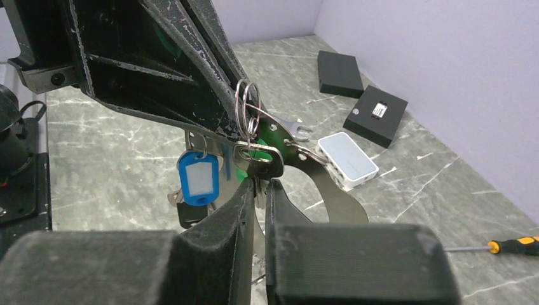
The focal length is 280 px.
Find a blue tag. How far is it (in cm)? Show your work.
Location: (197, 168)
Opposite edges: (180, 178), (218, 177)
Apparent size = sqrt((218 - 180)^2 + (178 - 177)^2) = 38 px
True size: about 2.1 cm
Distance from the camera = focal length * true size / apparent size = 280 * 2.1 / 38 = 15.5 cm
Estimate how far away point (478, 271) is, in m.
0.41
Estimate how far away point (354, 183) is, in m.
0.47
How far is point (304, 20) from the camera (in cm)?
83.9
